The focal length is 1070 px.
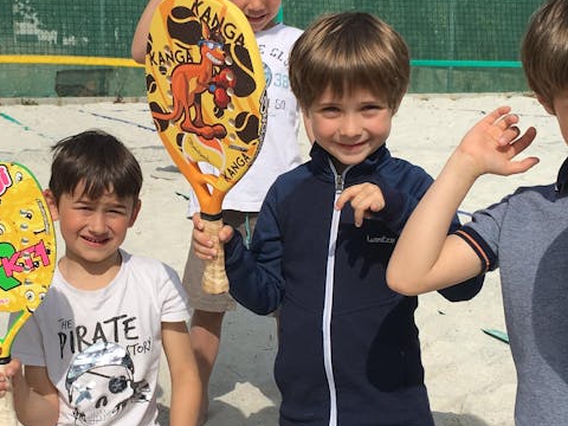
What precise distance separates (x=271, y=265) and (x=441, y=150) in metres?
6.04

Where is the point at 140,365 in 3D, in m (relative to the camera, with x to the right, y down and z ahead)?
(-0.40, 0.43, 2.98)

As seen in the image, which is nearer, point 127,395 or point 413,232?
point 413,232

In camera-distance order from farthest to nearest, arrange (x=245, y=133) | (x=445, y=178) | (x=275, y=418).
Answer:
(x=275, y=418), (x=245, y=133), (x=445, y=178)

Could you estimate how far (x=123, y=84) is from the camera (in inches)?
485

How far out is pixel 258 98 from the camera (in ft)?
8.74

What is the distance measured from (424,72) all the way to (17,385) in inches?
424

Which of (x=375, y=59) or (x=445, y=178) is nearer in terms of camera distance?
(x=445, y=178)

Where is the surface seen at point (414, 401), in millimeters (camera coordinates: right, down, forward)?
(349, 509, 2945)

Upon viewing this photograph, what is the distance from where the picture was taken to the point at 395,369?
2918 mm

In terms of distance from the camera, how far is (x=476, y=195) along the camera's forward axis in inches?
271

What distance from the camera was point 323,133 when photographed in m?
2.85

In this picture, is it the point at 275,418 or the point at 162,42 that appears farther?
the point at 275,418

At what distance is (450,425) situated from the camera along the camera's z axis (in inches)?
147

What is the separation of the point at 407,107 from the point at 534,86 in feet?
31.1

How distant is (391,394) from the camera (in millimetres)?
2923

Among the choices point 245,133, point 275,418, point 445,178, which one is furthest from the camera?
point 275,418

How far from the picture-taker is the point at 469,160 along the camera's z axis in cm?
223

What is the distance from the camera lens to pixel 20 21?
11.6 meters

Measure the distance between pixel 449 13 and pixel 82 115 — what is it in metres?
4.51

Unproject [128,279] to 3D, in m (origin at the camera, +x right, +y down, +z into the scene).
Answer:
(-0.44, 0.19, 2.98)

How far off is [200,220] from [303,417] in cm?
70

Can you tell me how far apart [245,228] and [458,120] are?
745 centimetres
